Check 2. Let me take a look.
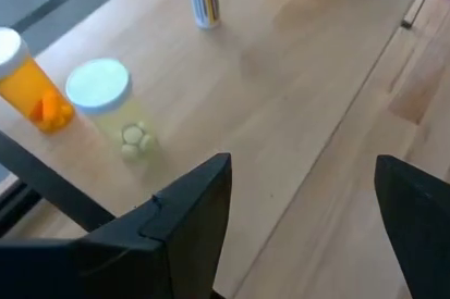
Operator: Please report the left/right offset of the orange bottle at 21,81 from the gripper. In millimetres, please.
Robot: 135 mm left
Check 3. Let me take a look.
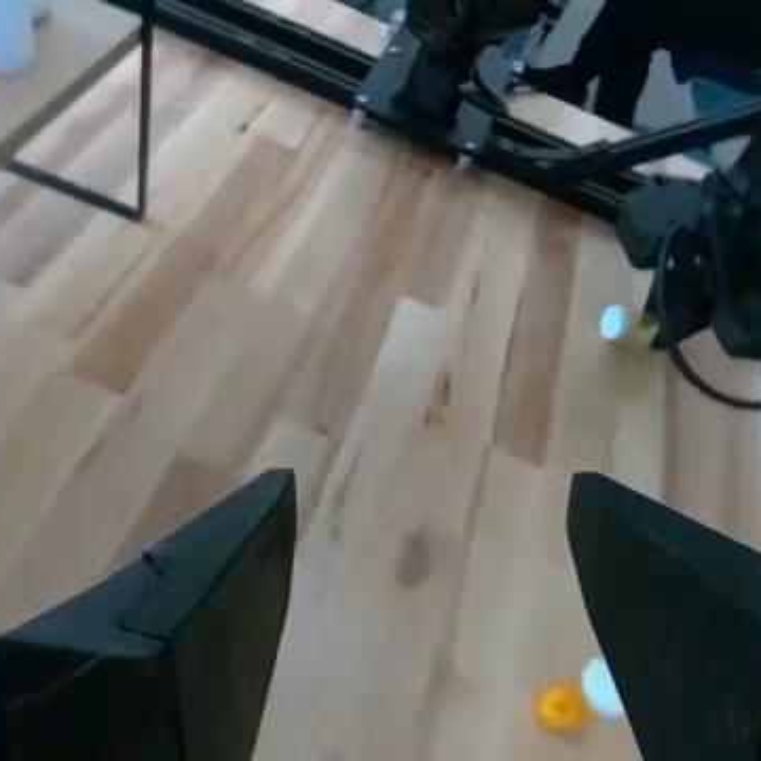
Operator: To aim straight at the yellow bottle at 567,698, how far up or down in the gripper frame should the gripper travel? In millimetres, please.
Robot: 227 mm down
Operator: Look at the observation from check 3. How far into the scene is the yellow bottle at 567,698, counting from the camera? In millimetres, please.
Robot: roughly 365 mm
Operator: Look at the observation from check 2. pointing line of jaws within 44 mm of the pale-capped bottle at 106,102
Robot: no
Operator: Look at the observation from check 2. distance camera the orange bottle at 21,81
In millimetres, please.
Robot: roughly 170 mm
